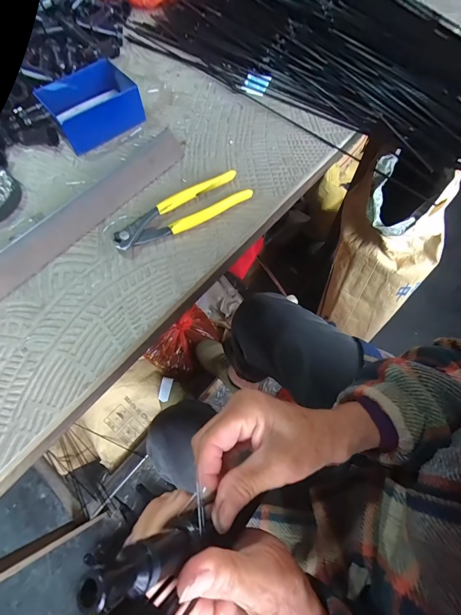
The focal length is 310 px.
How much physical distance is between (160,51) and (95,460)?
1019 mm

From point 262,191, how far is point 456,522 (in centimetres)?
34.5

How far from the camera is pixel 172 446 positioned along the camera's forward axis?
0.426m

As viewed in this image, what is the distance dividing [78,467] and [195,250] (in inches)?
35.36

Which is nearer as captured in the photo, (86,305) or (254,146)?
(86,305)

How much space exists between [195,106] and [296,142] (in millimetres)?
161

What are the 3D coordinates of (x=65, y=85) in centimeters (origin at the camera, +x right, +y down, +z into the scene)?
(-21.6, -29.1, 40.6)

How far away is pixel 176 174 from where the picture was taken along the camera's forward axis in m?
0.395

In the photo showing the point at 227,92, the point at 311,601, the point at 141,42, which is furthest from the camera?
the point at 141,42

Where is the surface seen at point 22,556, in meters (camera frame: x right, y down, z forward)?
(-0.408, 0.487, 0.609)

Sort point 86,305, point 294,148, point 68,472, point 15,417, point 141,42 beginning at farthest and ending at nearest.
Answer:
point 68,472
point 141,42
point 294,148
point 86,305
point 15,417

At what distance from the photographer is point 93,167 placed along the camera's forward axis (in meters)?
0.398

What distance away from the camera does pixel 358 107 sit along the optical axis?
1.405 feet

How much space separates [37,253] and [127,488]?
898 millimetres

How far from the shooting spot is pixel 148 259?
341mm

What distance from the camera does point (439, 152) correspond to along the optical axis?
36.7cm

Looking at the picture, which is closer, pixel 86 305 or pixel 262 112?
pixel 86 305

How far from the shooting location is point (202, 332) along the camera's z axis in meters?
1.030

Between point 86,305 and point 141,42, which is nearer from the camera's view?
point 86,305

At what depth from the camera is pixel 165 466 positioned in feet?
1.430

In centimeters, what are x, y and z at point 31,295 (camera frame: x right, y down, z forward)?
(-20.7, -1.3, 32.4)

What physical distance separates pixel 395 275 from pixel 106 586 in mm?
629

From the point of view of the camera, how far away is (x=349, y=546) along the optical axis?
34.3cm
